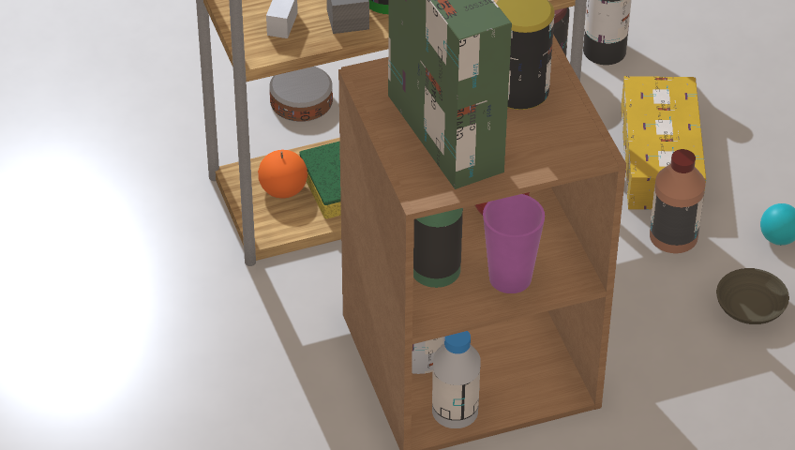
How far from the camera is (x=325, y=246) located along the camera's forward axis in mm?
3091

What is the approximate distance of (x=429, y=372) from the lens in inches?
115.44

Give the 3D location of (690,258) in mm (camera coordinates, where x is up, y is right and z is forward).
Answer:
(-42, 374, 3079)

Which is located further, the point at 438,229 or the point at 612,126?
the point at 612,126

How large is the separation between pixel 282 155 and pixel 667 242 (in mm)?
503

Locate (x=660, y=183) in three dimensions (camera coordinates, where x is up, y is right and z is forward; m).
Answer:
(0.052, 0.330, 3.026)

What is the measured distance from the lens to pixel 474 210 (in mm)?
2842

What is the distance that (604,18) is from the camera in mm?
3272

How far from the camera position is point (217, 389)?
2924mm

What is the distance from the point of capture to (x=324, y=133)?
3235mm

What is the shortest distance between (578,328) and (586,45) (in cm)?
57.7

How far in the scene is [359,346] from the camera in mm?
2952

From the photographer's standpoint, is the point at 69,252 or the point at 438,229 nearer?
the point at 438,229

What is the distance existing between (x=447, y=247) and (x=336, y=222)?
0.407 metres

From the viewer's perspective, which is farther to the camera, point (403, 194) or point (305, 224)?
point (305, 224)

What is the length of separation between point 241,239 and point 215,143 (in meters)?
0.132

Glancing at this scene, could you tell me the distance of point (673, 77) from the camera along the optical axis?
322.9 centimetres
